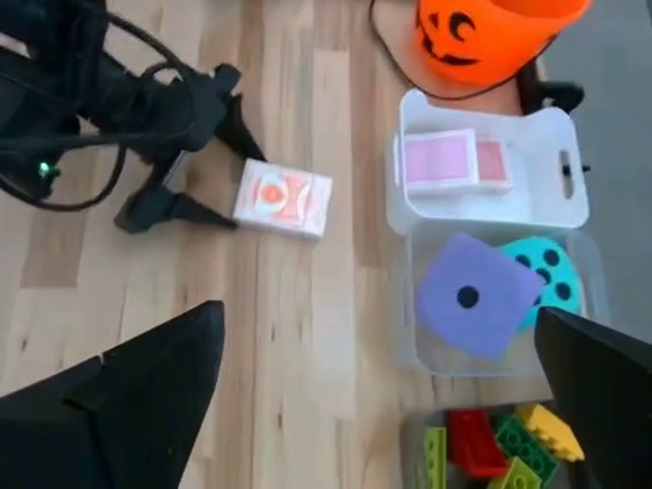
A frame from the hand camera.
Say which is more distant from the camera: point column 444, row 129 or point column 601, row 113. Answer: Point column 601, row 113
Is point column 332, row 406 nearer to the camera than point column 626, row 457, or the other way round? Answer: Point column 626, row 457
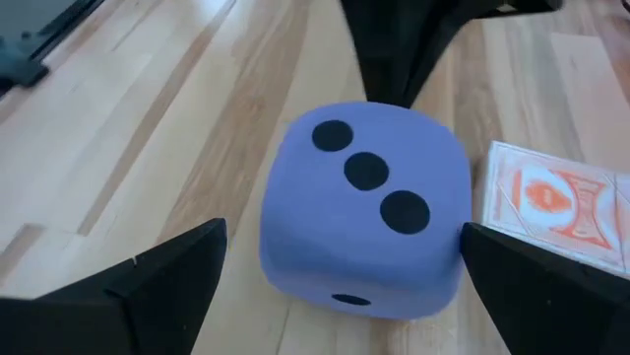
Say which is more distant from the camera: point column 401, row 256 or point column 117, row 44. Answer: Point column 117, row 44
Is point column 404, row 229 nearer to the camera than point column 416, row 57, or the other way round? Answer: Point column 404, row 229
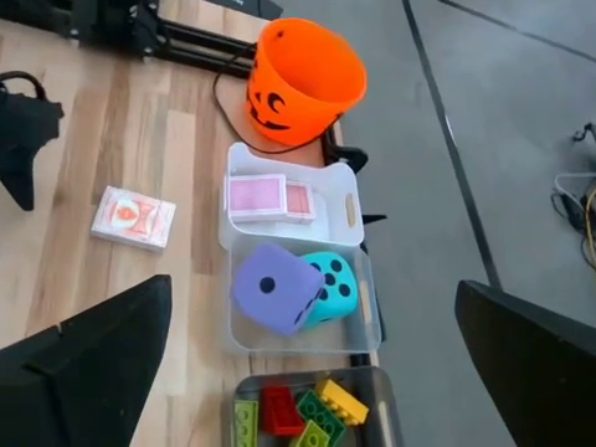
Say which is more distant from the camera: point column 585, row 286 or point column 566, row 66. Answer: Point column 566, row 66
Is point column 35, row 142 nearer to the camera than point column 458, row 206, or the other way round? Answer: Point column 35, row 142
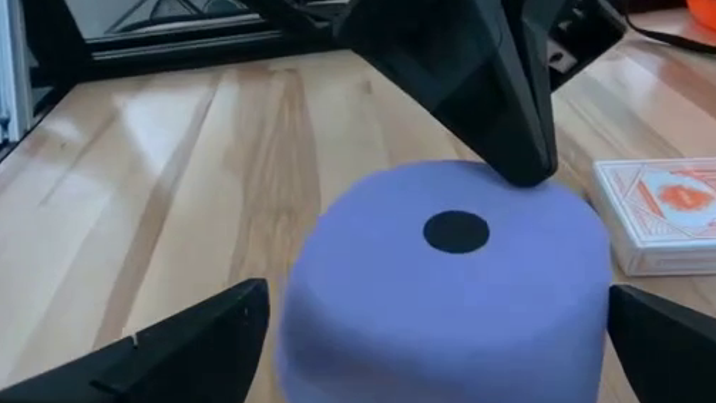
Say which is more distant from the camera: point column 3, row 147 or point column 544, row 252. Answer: Point column 3, row 147
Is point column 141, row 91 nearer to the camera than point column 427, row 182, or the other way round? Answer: Point column 427, row 182
